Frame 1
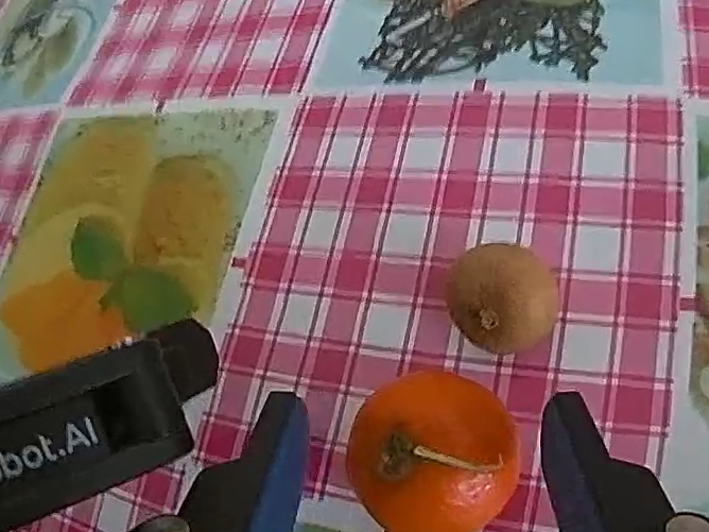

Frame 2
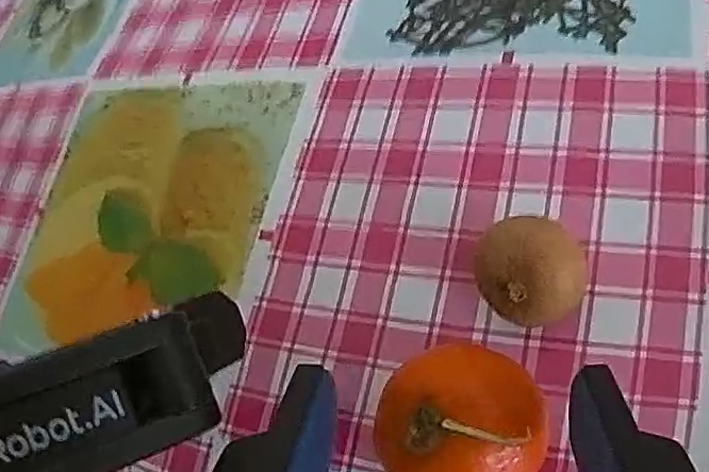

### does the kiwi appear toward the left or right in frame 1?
right

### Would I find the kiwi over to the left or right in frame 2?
right

